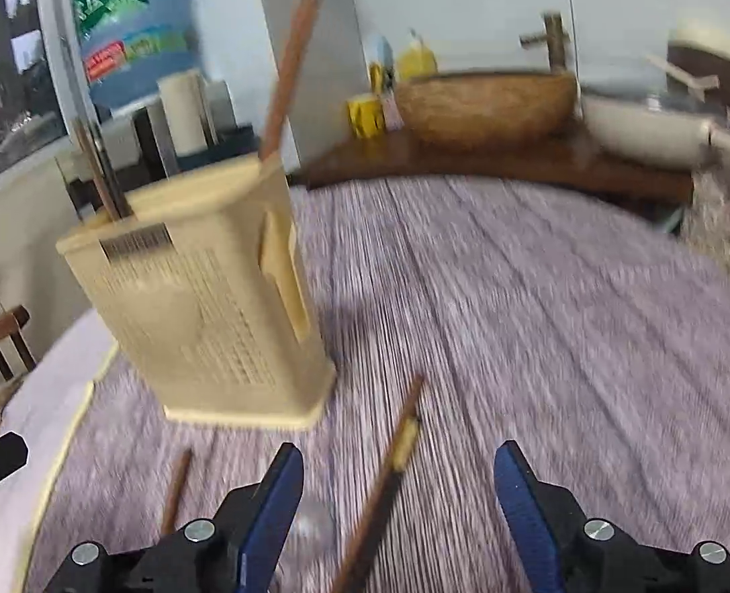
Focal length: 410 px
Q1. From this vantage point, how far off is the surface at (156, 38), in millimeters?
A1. 684 mm

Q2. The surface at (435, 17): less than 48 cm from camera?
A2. Nope

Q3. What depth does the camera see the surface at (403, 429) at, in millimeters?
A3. 233 mm

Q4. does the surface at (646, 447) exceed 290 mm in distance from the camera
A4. Nope

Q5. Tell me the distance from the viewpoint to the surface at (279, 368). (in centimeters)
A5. 22.8 cm

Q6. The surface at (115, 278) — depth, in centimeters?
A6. 20.6 cm

